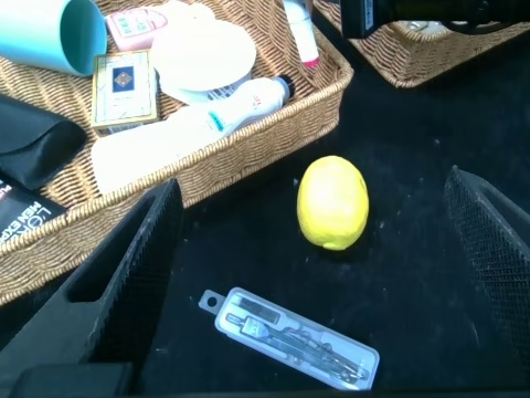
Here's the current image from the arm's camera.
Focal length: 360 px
How wide is the lemon, for grasping purposes?
Answer:
5.8cm
Tell me how far into the scene the lemon sits, measured from the camera.
Answer:
27.9cm
